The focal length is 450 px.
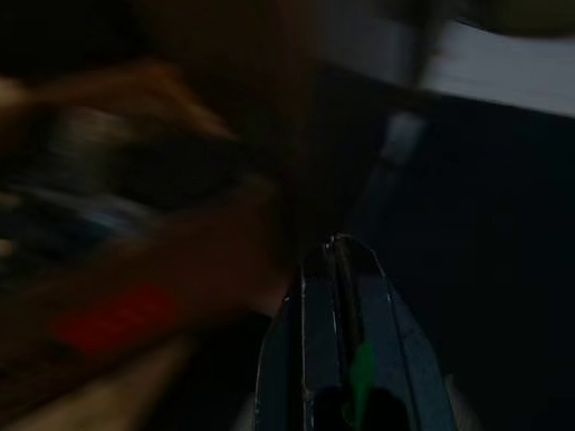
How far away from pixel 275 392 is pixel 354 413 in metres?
0.01

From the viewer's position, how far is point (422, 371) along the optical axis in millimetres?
72

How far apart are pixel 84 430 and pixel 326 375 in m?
0.94

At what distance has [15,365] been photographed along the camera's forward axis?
42.2 centimetres

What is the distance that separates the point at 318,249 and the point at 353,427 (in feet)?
0.15

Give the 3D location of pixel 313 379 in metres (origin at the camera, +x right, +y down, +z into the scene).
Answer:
(0.004, 0.025, 0.072)

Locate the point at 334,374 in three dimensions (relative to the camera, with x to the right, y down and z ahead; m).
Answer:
(0.007, 0.025, 0.073)

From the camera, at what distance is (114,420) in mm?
861

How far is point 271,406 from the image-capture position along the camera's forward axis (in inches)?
2.78

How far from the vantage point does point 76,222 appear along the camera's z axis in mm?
412

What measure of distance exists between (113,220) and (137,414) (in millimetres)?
592

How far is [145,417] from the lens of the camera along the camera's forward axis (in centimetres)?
86.2

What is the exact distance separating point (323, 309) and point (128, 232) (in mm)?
352

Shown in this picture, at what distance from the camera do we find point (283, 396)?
7.0 cm

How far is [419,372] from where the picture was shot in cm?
7.2

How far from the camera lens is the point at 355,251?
0.10 metres

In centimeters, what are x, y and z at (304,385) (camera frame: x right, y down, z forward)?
(0.3, 2.6, 7.2)
